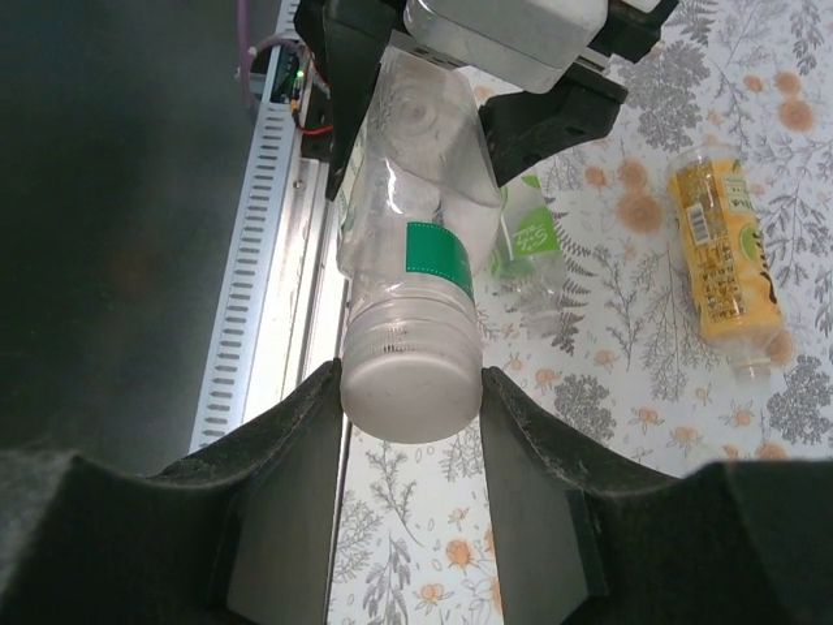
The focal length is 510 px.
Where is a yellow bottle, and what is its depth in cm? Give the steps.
Pixel: (733, 287)
Edge pixels: (698, 149), (755, 376)
Apparent size = √((755 - 698)² + (376 - 149)²) = 234 px
True size ≈ 20.8 cm
Depth = focal length · true size / apparent size = 510 · 20.8 / 234 = 45.3 cm
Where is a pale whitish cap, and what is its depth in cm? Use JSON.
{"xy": [411, 387], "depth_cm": 13.6}
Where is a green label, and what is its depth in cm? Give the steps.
Pixel: (534, 237)
Edge pixels: (529, 211), (537, 253)
Apparent size = √((537 - 529)² + (253 - 211)²) = 43 px
True size ≈ 3.8 cm
Depth = focal length · true size / apparent size = 510 · 3.8 / 43 = 45.1 cm
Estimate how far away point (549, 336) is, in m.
0.467
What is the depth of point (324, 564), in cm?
12.2
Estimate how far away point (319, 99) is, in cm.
51.4
